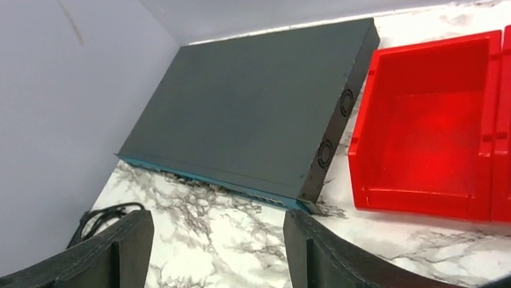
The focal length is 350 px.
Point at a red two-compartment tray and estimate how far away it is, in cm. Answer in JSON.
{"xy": [426, 136], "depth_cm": 39.6}
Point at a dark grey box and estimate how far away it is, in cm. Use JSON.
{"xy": [245, 114], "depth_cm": 53.8}
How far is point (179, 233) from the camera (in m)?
0.561
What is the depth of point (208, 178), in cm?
52.1
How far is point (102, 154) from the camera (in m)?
0.805
